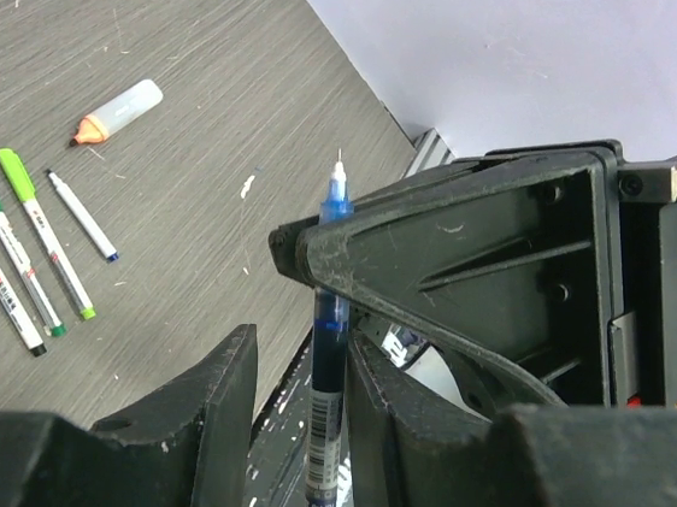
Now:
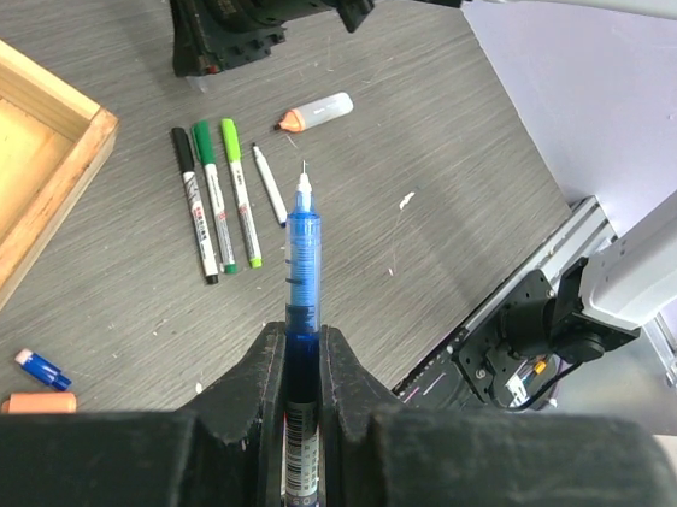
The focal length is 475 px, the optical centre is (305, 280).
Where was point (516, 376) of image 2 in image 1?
[390, 333]
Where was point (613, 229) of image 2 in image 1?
[455, 157]
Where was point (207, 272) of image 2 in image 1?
[29, 345]
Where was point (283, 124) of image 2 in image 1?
[80, 137]
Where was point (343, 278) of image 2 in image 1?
[196, 295]
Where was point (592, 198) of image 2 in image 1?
[432, 131]
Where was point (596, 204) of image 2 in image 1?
[437, 136]
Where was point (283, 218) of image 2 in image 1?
[109, 251]
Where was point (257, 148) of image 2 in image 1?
[53, 175]
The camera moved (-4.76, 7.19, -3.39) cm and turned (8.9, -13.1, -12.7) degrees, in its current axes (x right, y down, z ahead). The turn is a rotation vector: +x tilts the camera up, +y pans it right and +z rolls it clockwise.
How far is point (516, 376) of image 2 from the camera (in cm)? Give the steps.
Match in image 1: (390, 333)
Lens distortion: small
With the camera's turn undone = (390, 333) rotated by (-8.9, 13.1, 12.7) degrees = (489, 448)
Parallax in y = 448 - 376 = 72 px
Pixels from centre = 448 - 280 = 168 px
Depth = (focal length * move down - pixels from centre * move ahead) / parallax = (475 * 7.19 - 168 * (-3.39)) / 72 = (3415.25 - (-569.52)) / 72 = 3984.77 / 72 = 55.3 cm
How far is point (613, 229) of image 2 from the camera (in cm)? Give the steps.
Match in image 1: (455, 157)
Lens distortion: small
With the camera's turn undone = (455, 157) rotated by (-8.9, 13.1, 12.7) degrees = (598, 275)
Parallax in y = 275 - 229 = 46 px
Pixels from centre = 275 - 280 = -5 px
Depth = (focal length * move down - pixels from centre * move ahead) / parallax = (475 * 7.19 - (-5) * (-3.39)) / 46 = (3415.25 - 16.95) / 46 = 3398.3 / 46 = 73.9 cm
